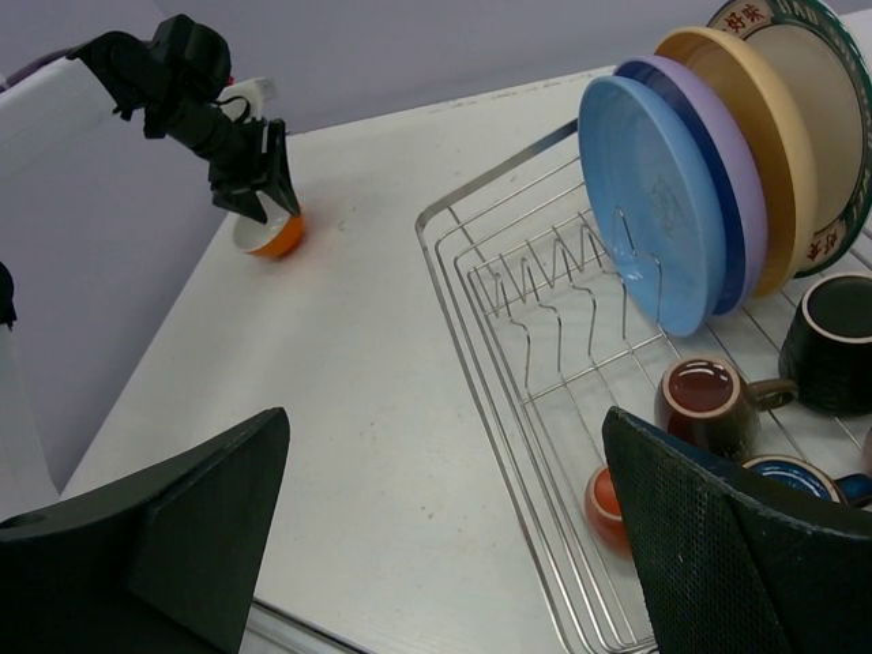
In the camera view, which horizontal direction from the gripper is the dish rack at pixel (555,346) in? right
The dish rack at pixel (555,346) needs to end up where the blue plate at pixel (643,164) is; how far left/right, up/down and forward/back should it go by the camera's axes? 5.3 centimeters to the right, 14.4 centimeters up, 8.4 centimeters back
Which lateral side of the lavender plate at pixel (701,109), as seen in the photo, are the fingertips on? left
